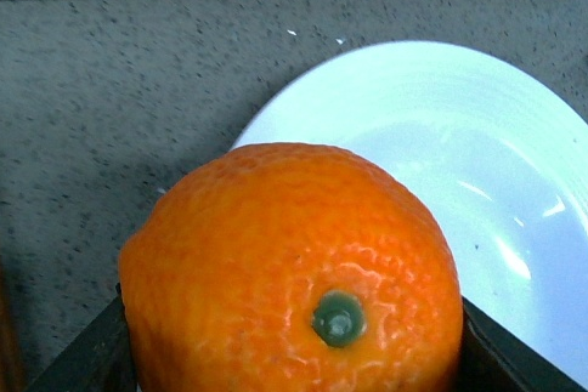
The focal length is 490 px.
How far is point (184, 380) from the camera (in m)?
0.079
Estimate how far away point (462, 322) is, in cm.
8.9
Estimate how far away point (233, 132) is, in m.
0.199
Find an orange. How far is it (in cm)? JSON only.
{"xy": [280, 233], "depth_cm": 7.8}
